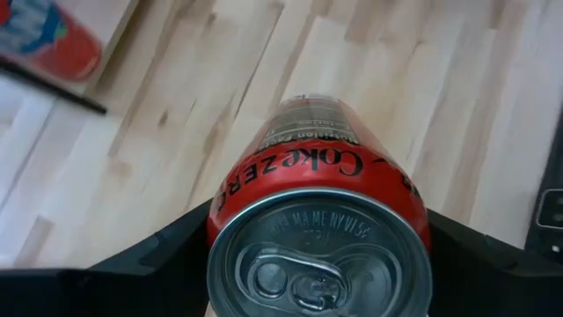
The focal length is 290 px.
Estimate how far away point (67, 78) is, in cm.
29.6
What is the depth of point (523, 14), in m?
0.362
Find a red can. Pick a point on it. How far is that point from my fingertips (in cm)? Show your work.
Where the fingertips would meet: at (310, 210), depth: about 11.0 cm
Red can: at (319, 236), depth: about 7.2 cm
Ahead = object depth - fingertip depth = 7.2 - 11.0 = -3.8 cm
Right of the fingertips: about -0.1 cm
Down from the fingertips: about 0.0 cm
Distance = sqrt(ahead^2 + right^2 + down^2) = sqrt((-3.8)^2 + (-0.1)^2 + 0.0^2) = 3.8 cm
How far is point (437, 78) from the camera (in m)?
0.352
